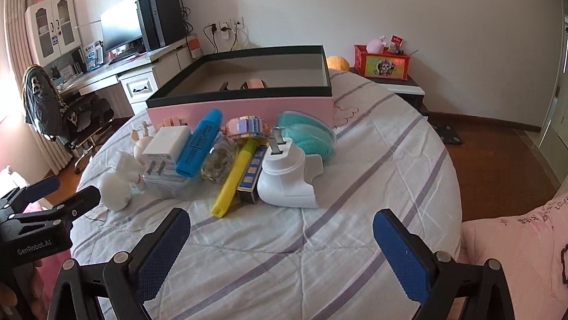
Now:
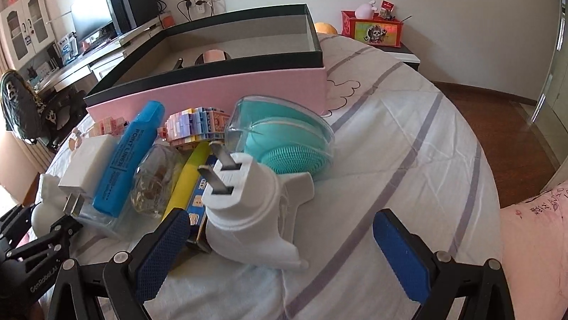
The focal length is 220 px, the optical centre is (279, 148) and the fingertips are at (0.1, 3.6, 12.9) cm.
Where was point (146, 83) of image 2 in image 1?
[203, 96]
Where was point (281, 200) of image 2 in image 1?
[305, 163]
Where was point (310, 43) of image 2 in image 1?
[324, 78]
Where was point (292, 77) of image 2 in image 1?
[311, 102]
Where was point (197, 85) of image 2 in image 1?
[245, 102]
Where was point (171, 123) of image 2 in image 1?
[232, 124]
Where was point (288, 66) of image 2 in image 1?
[308, 94]
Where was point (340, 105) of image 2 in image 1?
[342, 123]
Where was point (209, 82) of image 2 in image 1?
[253, 101]
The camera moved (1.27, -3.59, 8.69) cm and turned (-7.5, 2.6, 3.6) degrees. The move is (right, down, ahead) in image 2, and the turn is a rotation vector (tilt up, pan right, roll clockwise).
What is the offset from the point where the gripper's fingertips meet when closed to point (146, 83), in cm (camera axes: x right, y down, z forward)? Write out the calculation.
In image 1: (203, 96)
Lens distortion: too large to triangulate
Depth by eye: about 17.1 cm
Right of the camera: about -12.4 cm
Down from the camera: about -6.1 cm
Offset = (right, down, depth) - fingertips = (-12.4, -6.1, 17.1) - (0.1, 3.6, 12.9) = (-12.5, -9.7, 4.2) cm
Is that point where the fingertips would close? no
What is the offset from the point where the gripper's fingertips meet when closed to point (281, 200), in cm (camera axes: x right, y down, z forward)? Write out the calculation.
In image 1: (305, 163)
Lens distortion: small
With the camera's turn undone = (305, 163) rotated by (7.5, -2.6, -3.6) degrees = (295, 133)
Disparity in y = 133 - 200 = -67 px
Pixels from centre = 133 - 148 = -15 px
Depth = (focal length * move down - pixels from centre * move ahead) / disparity = (220 * (-3.59) - (-15) * 8.69) / (-67) = (-789.8 - (-130.35)) / (-67) = -659.45 / (-67) = 9.8 cm
Right of the camera = (x - centre x) * depth / focal length = (281 - 279) * 9.8 / 220 = 0.1 cm
Down from the camera = (y - centre y) * depth / focal length = (200 - 148) * 9.8 / 220 = 2.3 cm
Offset = (right, down, depth) - fingertips = (0.1, 2.3, 9.8) - (0.1, 3.6, 12.9) = (0.0, -1.3, -3.1) cm
Is that point where the fingertips would close? no
